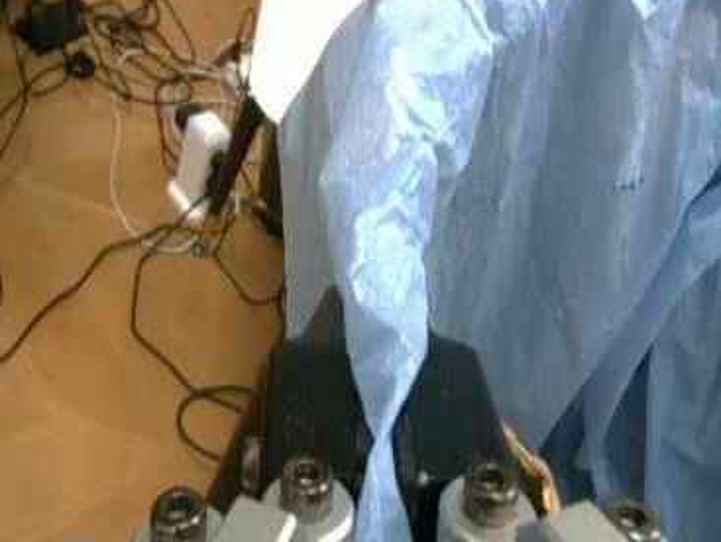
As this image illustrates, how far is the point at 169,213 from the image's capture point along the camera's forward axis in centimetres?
133.9

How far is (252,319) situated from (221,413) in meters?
0.200

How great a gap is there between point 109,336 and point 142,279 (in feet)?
0.432

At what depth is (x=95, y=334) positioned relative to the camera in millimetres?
1096

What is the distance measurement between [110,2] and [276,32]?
5.101 ft

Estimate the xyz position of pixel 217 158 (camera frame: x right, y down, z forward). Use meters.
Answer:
(-0.296, -0.173, 1.305)

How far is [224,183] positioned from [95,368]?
13.89 inches

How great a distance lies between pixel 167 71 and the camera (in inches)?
63.22

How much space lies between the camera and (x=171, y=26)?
172.8cm

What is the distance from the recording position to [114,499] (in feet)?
3.108

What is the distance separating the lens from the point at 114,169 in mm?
1343

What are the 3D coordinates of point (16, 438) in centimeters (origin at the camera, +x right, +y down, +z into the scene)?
(-53.2, 19.5, 93.1)

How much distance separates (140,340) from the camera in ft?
3.709

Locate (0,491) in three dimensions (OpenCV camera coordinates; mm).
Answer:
(-529, 244, 880)

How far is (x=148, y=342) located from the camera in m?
1.135

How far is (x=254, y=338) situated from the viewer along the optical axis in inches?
49.23

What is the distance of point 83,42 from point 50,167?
0.373 meters
